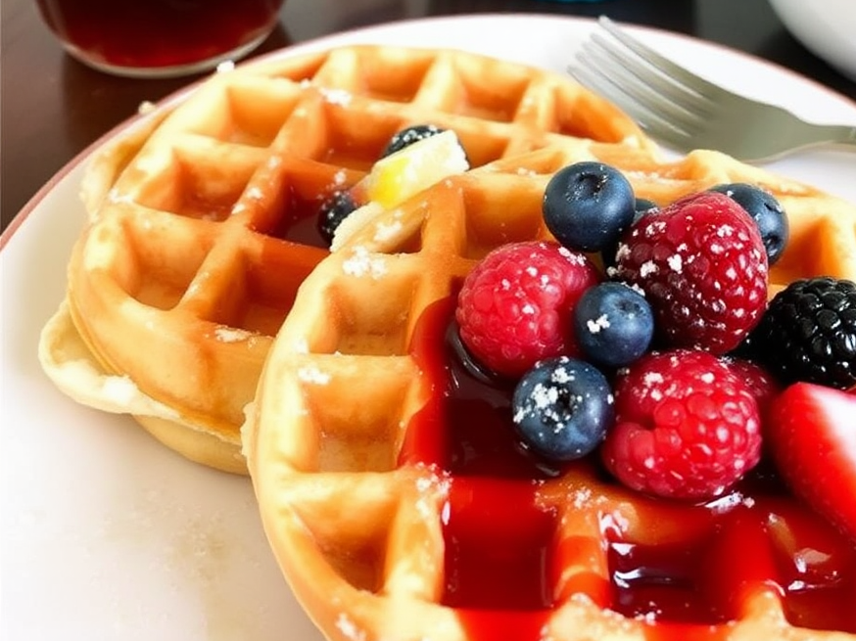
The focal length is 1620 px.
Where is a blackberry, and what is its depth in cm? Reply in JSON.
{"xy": [820, 334], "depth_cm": 23.6}
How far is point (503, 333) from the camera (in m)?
0.23
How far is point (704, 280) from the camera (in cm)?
23.1
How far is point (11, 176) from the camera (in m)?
0.34
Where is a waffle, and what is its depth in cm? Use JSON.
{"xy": [256, 216], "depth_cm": 29.3}
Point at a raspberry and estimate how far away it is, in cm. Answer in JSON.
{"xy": [683, 427], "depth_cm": 22.0}
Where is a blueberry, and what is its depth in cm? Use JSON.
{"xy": [562, 407], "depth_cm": 22.5}
